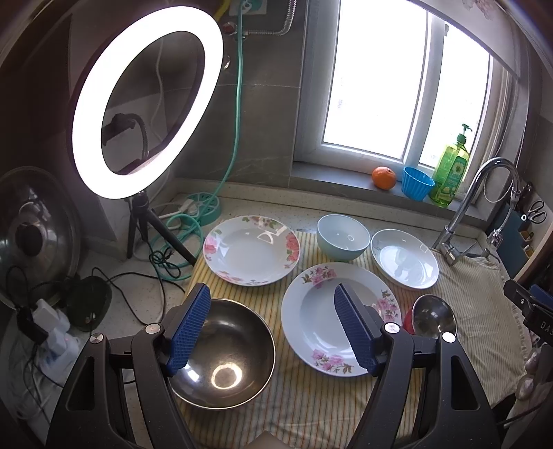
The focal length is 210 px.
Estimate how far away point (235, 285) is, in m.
0.36
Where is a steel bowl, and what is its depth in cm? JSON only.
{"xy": [229, 367], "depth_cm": 23.6}
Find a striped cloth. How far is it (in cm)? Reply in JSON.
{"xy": [306, 407], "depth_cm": 20.9}
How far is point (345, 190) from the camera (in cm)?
56.3
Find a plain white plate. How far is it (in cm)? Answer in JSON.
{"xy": [404, 259], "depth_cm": 42.2}
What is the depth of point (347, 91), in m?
0.51
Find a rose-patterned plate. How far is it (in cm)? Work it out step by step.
Pixel: (250, 250)
Edges: (203, 250), (299, 250)
Size in the image = 299 − 203 = 96 px
Actual size ≈ 17.8 cm
Depth = focal length × actual size ÷ size in the image = 210 × 17.8 ÷ 96 = 38.9 cm
